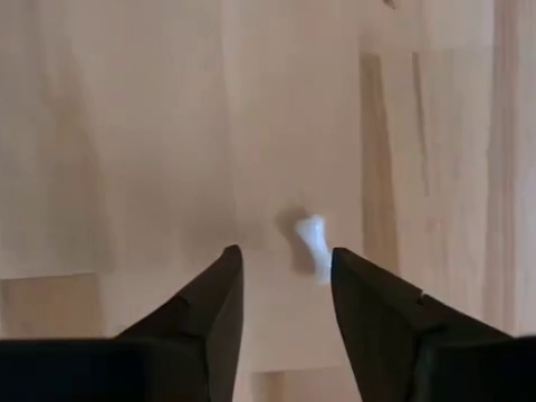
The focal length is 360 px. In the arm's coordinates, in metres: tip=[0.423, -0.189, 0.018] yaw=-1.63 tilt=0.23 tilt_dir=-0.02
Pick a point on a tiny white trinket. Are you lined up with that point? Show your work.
Tiny white trinket: at (313, 243)
Where the gripper would land: (287, 244)
Error right in the image ≈ 0.009 m
Error up in the image ≈ 0.001 m
Image right, in the arm's axes = (cos(yaw), sin(yaw)) = (cos(-1.63), sin(-1.63)) = (-0.059, -0.998)
Image up, in the arm's axes = (-sin(yaw), cos(yaw)) = (0.998, -0.059)
Move = error right × image right + error up × image up = 0.009 × (-0.059, -0.998) + 0.001 × (0.998, -0.059) = (0.000, -0.009) m
Target = tip + move = (0.423, -0.189) + (0.000, -0.009) = (0.423, -0.198) m
Distance to move = √(0.000² + (-0.009)²) = 0.009 m
Lined up (within 0.02 m)? 0.009 < 0.02, so yes
